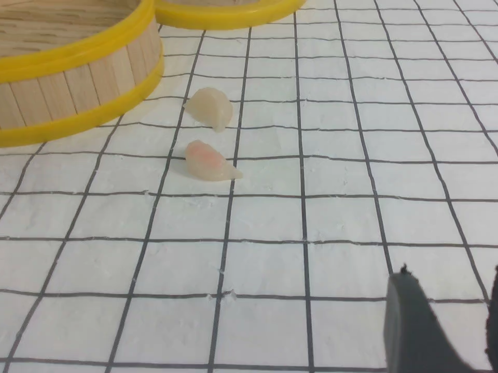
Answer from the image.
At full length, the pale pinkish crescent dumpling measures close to 0.04 m.
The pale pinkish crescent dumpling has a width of 0.02 m.
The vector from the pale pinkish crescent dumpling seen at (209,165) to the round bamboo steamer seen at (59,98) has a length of 0.12 m.
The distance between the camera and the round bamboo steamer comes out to 0.34 m.
